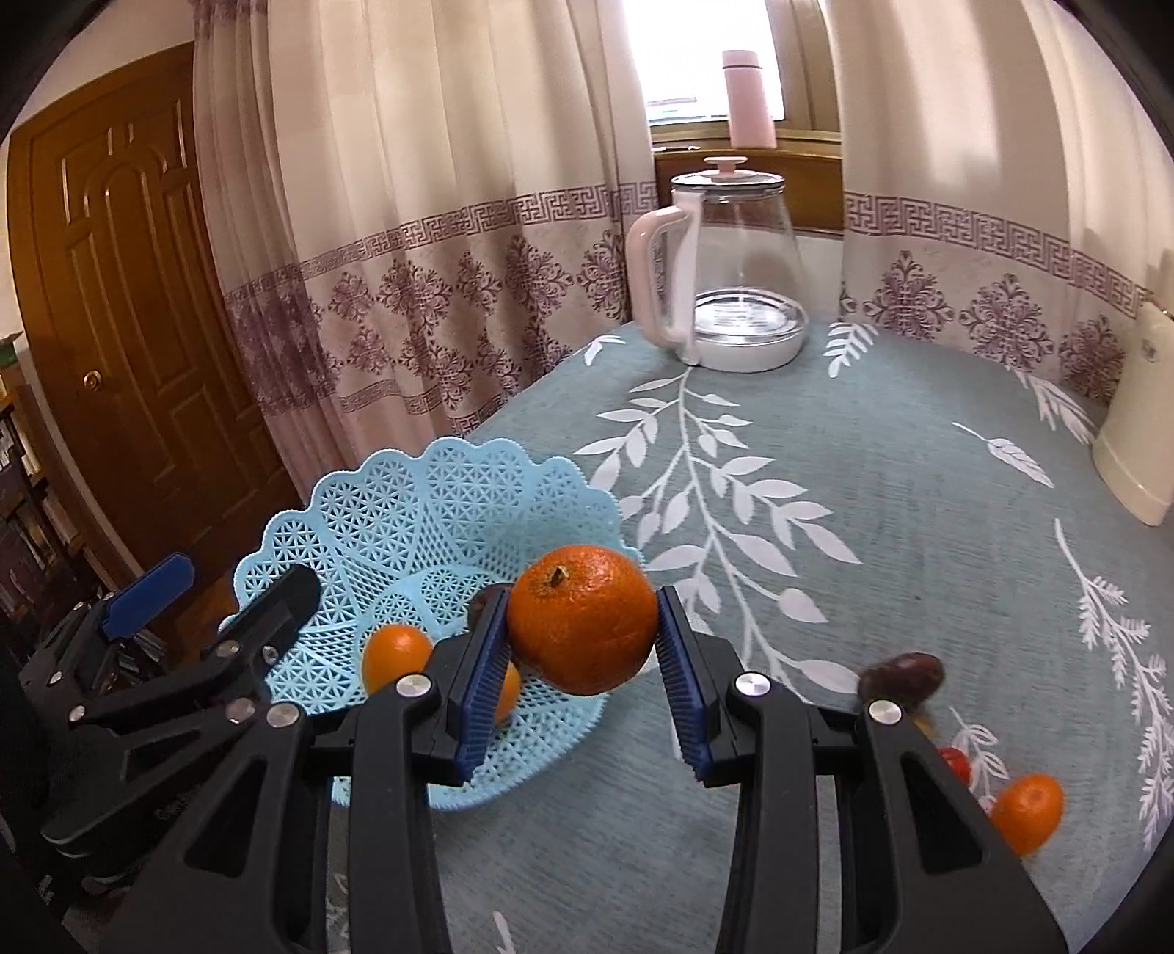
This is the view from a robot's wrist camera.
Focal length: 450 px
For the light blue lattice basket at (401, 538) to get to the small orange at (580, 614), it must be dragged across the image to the right.
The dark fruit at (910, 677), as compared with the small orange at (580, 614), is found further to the right in the image.
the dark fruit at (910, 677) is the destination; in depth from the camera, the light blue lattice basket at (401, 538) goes closer
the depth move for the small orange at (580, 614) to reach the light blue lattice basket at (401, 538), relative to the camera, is farther
